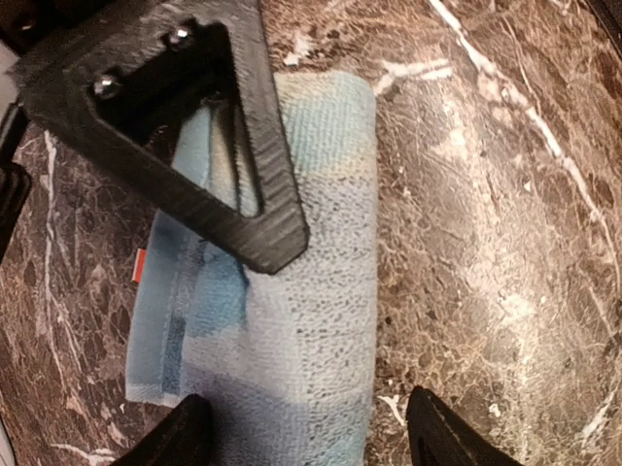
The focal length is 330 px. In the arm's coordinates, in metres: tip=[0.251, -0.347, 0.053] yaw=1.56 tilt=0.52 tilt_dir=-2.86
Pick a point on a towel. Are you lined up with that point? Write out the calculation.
Towel: pixel (277, 349)
Spot straight below the gripper: (310, 410)
Error right in the picture ≈ -0.004 m
Error up in the picture ≈ 0.025 m
Picture right, in the arm's axes = (cos(yaw), sin(yaw)) = (cos(1.56), sin(1.56)) = (0.011, 1.000)
Picture up, in the arm's axes = (-sin(yaw), cos(yaw)) = (-1.000, 0.011)
Move = error right · picture right + error up · picture up = -0.004 · (0.011, 1.000) + 0.025 · (-1.000, 0.011) = (-0.025, -0.004) m
New position = tip + move = (0.251, -0.347) + (-0.025, -0.004) = (0.226, -0.351) m
Length of the move = √((-0.025)² + (-0.004)²) = 0.025 m
Lined up (within 0.02 m)? 0.025 ≥ 0.02, so no
